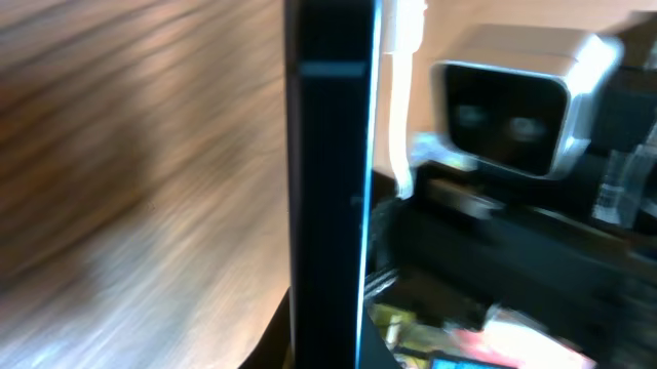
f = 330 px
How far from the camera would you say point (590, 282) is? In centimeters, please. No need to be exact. 11 cm
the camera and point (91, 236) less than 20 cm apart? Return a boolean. true
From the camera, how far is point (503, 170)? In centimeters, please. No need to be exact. 13 cm
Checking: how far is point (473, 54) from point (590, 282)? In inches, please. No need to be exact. 3 in
